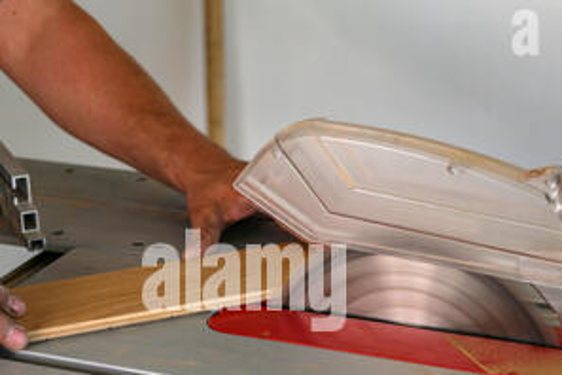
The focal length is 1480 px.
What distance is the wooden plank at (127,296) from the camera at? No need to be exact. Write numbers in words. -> One thousand one hundred forty-nine millimetres
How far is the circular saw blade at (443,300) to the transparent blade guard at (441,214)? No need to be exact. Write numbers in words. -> One hundred fifteen millimetres
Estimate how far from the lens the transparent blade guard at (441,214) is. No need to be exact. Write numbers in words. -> One thousand two millimetres
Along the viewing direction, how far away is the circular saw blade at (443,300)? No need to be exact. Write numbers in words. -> One thousand one hundred one millimetres
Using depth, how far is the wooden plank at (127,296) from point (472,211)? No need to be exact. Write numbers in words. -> Two hundred ninety-four millimetres
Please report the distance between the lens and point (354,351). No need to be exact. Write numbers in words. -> One thousand seventy-nine millimetres
